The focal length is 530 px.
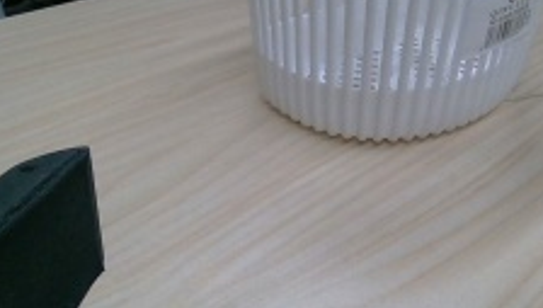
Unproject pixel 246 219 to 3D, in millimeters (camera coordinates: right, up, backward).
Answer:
(-10, -26, -209)

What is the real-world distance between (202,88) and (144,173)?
0.250ft

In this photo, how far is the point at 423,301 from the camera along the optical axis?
17.4 centimetres

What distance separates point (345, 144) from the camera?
0.25 metres

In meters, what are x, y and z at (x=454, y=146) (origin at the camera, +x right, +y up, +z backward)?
(0.086, 0.003, -0.242)

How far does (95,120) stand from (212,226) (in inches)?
4.09

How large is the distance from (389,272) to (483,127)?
0.356ft

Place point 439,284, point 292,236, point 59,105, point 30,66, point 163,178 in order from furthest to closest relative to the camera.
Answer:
point 30,66 > point 59,105 > point 163,178 > point 292,236 > point 439,284

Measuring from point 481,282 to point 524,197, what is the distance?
53 millimetres

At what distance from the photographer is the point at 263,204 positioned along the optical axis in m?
0.21

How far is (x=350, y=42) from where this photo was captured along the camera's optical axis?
21.4cm

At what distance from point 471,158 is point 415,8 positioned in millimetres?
76

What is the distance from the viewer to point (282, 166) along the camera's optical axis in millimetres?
235

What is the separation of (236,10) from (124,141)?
6.68 inches

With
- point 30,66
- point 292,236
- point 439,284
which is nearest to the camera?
point 439,284

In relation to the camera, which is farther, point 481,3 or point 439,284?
point 481,3

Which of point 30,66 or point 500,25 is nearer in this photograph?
point 500,25

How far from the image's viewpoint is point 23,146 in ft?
0.84

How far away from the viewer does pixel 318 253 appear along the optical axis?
0.633 ft

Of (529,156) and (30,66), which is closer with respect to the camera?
(529,156)

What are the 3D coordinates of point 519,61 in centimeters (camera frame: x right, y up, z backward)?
(12.1, 4.5, -24.9)

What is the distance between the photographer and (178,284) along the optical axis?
0.606 feet

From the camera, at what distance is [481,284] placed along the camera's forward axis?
17.8 centimetres
